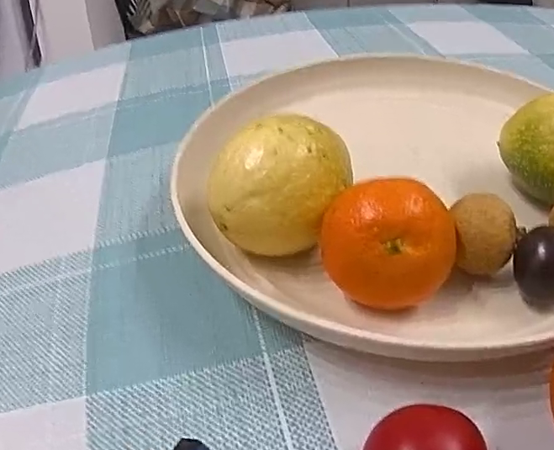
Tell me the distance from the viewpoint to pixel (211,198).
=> 8.2in
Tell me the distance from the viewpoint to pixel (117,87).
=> 16.5in
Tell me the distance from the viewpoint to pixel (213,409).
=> 7.0in
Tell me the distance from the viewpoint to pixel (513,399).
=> 6.4in
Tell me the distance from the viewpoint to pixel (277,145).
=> 7.7in
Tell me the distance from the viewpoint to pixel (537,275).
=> 5.5in
